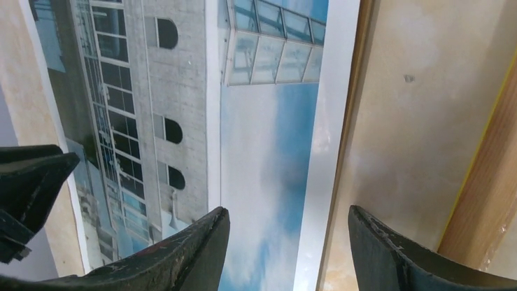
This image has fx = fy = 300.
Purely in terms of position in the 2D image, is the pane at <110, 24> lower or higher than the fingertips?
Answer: In the 2D image, the pane at <110, 24> appears higher than the fingertips.
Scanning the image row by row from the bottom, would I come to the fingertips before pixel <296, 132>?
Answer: Yes.
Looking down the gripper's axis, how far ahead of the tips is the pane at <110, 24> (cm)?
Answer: About 12.1 centimeters along the axis.
